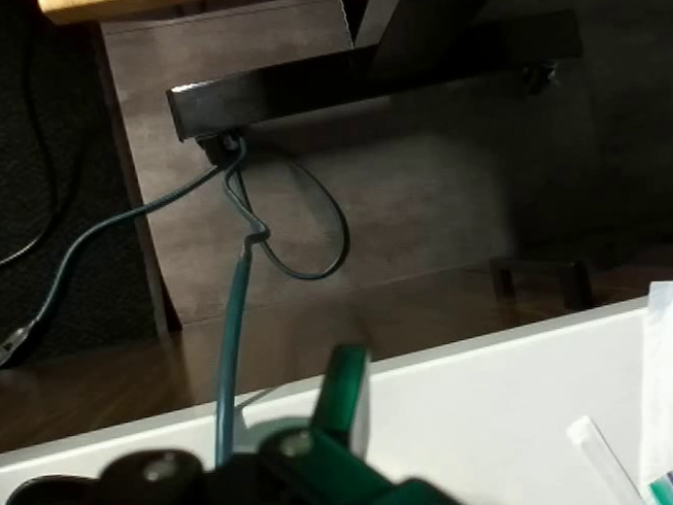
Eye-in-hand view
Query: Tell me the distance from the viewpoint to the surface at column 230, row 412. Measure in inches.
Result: 15.0 in.
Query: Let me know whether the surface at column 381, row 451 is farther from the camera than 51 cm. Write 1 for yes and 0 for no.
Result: 0
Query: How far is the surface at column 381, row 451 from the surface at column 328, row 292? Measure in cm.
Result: 90.4 cm.
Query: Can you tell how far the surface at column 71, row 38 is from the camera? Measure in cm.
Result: 125.0 cm.
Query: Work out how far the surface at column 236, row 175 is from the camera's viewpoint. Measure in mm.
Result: 1261 mm.
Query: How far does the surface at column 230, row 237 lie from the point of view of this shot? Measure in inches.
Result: 50.1 in.
